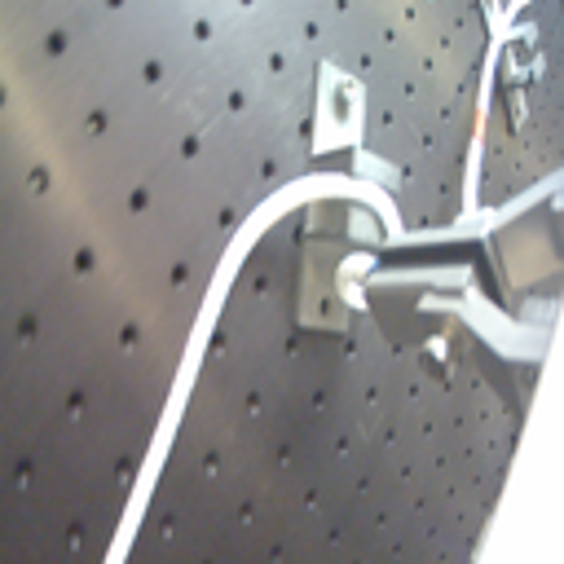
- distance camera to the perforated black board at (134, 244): 0.15 m.
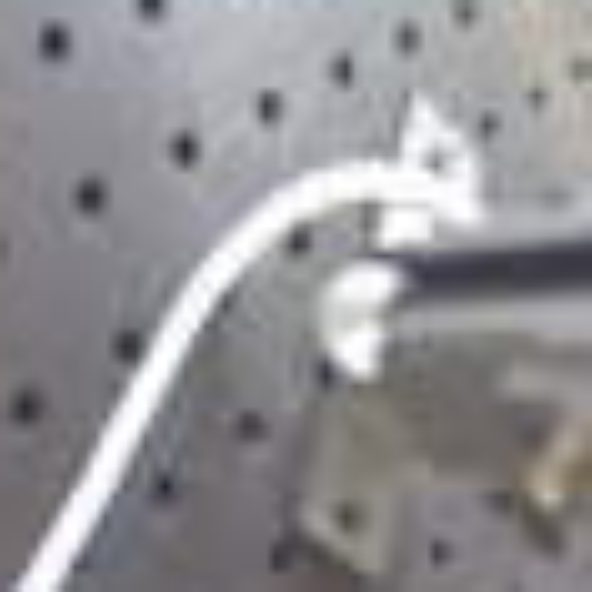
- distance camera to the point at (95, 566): 0.21 m.
